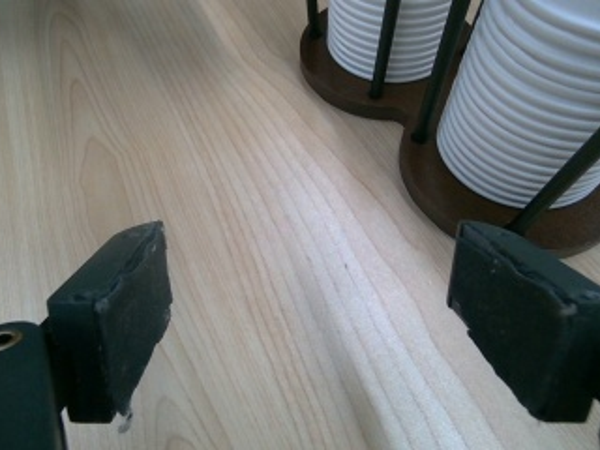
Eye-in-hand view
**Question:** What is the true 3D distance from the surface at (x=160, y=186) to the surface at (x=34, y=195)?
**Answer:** 7.1 centimetres

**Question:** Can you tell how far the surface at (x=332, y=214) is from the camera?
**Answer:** 20.4 centimetres

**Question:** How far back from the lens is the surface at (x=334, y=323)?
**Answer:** 17.6 centimetres

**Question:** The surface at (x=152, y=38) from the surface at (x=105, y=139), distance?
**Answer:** 9.6 centimetres

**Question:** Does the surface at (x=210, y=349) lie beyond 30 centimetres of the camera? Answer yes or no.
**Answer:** No

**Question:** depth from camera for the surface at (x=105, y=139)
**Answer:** 23.5 centimetres

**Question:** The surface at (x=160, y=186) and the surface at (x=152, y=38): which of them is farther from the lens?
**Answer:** The surface at (x=152, y=38)

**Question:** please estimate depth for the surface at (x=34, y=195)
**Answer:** 21.6 centimetres

